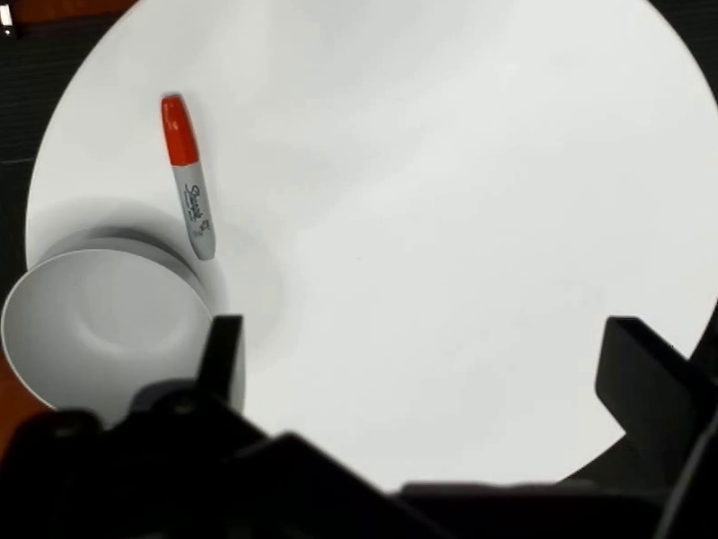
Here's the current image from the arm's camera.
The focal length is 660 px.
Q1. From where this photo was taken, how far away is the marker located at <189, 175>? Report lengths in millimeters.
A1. 507 millimeters or so.

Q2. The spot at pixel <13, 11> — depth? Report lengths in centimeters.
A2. 111.3 centimeters.

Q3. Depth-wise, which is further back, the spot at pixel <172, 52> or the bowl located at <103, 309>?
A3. Looks like the bowl located at <103, 309>.

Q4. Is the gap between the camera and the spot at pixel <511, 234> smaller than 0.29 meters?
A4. no

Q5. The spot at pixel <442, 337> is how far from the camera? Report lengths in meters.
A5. Somewhere near 0.621 meters.

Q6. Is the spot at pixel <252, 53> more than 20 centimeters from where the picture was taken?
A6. yes

